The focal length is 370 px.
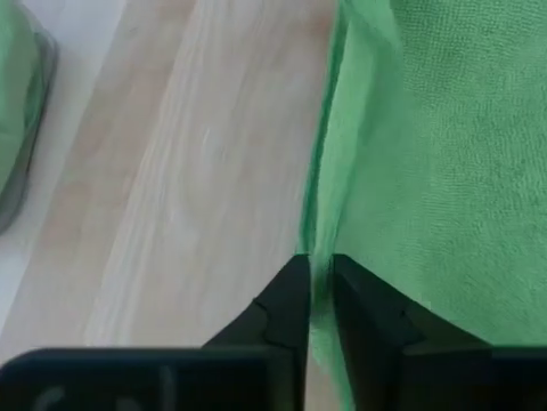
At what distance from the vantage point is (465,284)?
0.487 ft

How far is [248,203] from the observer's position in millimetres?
194

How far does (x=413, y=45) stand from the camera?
0.169 metres

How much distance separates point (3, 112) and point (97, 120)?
46mm

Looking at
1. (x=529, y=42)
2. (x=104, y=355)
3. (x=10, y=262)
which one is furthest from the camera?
(x=10, y=262)

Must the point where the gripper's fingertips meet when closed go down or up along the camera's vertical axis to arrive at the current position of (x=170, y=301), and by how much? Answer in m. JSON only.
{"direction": "down", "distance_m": 0.028}

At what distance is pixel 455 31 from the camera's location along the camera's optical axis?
6.51 inches

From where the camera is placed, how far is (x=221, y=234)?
0.627 ft

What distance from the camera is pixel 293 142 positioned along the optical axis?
7.85 inches

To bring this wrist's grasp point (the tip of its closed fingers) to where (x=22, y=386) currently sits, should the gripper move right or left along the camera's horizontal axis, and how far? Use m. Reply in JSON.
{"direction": "left", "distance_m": 0.039}

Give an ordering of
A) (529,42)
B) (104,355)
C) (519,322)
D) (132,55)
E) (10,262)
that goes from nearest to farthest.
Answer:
(104,355) < (519,322) < (529,42) < (10,262) < (132,55)

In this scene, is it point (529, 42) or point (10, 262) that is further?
point (10, 262)

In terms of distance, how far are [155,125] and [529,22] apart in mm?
197

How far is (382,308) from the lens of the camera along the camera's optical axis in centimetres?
7.0

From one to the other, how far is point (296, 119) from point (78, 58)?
15.3 centimetres

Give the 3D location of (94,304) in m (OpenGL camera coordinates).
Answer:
(-0.093, -0.051, -0.193)

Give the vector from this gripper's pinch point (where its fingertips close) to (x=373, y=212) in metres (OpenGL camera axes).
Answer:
(0.029, 0.017, -0.051)

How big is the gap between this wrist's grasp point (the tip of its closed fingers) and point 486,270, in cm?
8.3

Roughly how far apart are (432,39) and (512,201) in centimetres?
8.2

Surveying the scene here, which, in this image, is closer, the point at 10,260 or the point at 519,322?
the point at 519,322

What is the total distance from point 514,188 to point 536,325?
5.6cm

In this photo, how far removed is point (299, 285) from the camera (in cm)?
8.2

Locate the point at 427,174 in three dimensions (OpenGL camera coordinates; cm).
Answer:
(6.9, 1.4, -16.3)

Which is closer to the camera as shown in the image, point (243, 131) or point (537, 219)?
point (537, 219)

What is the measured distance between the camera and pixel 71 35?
25.1 cm

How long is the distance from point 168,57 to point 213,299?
150 mm

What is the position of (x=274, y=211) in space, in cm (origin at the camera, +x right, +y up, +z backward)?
(0.0, -0.3, -19.0)
